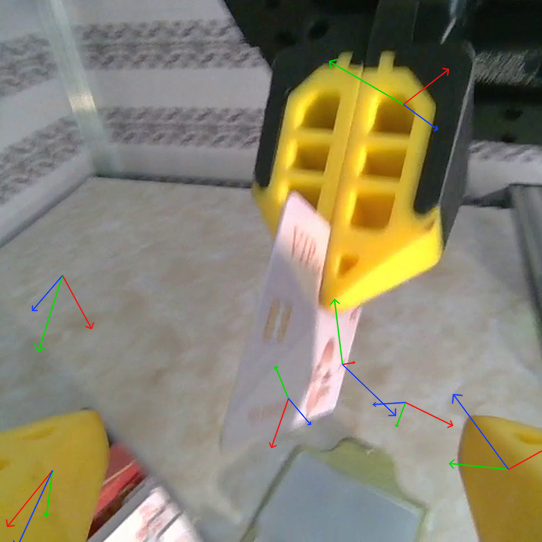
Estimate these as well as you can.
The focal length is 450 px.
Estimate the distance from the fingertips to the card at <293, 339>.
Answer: That's about 24 mm.
